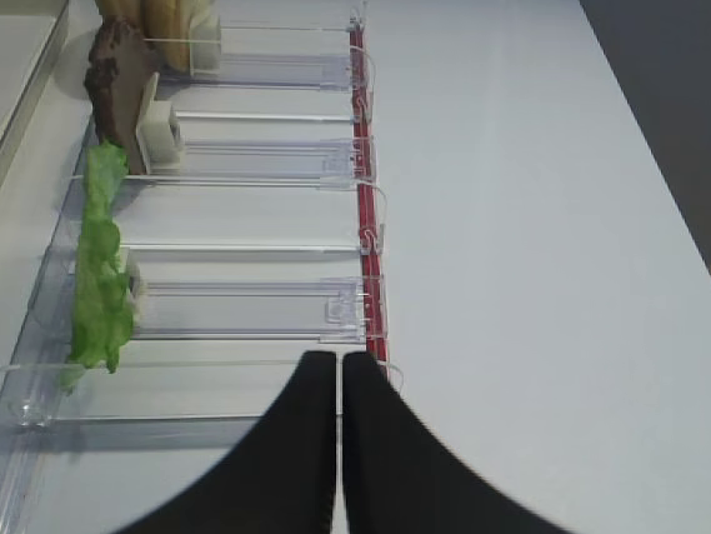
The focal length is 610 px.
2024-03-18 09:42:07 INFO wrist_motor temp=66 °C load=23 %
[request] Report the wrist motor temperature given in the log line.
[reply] 66 °C
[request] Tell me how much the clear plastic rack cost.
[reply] Can't tell from the photo.
[request] Range to pixel (706, 6) in centimeters?
[reply] Approximately 57.8 cm.
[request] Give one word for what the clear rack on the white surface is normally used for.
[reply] Holding
[request] Looking at this photo, what's the depth of the red strip located at (367, 236) in centimeters?
[reply] 37.5 cm or so.
[request] Roughly how much farther back than pixel (153, 288) is pixel (396, 160) in centimeters?
[reply] Pixel (396, 160) sits 7.5 cm further back.
[request] closer to camera: pixel (274, 179) or pixel (467, 392)?
[reply] pixel (467, 392)
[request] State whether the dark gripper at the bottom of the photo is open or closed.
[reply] The gripper looks closed, with its two fingers nearly touching.
